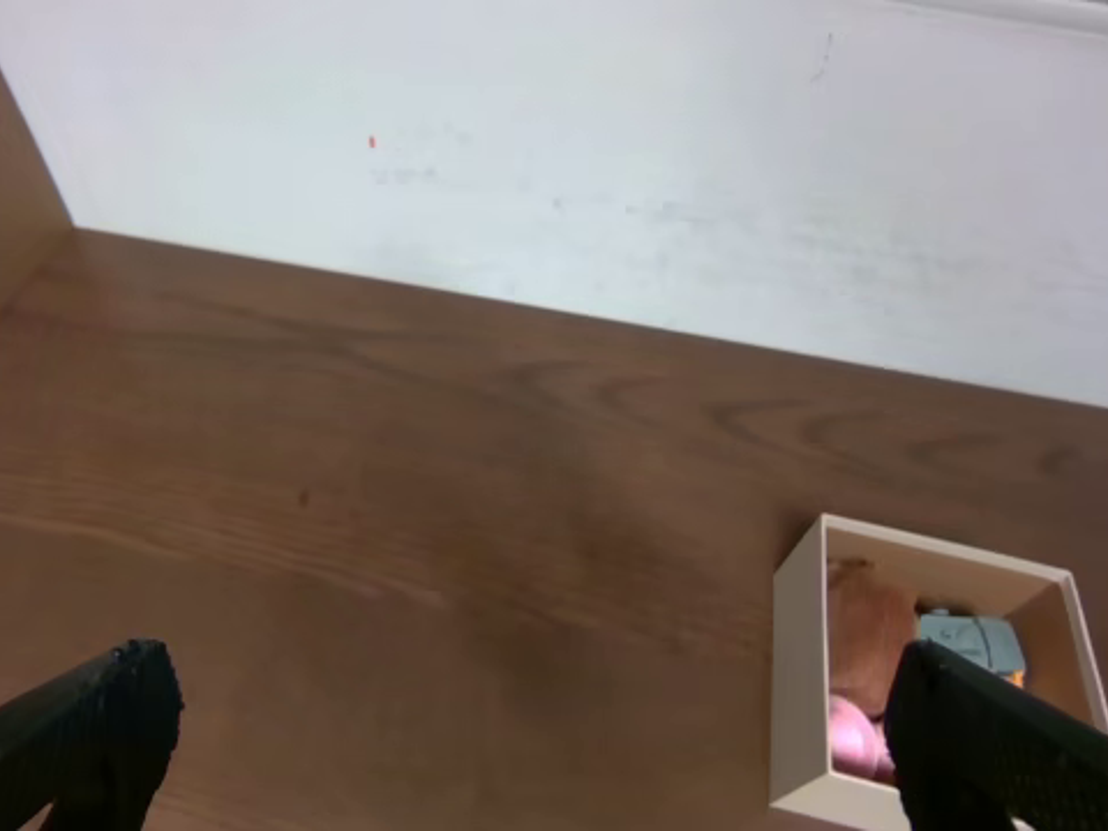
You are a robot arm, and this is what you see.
object length the brown plush toy ... 4 inches
true distance the box at pixel (1014, 589) to the brown plush toy at pixel (871, 608) ... 5 inches
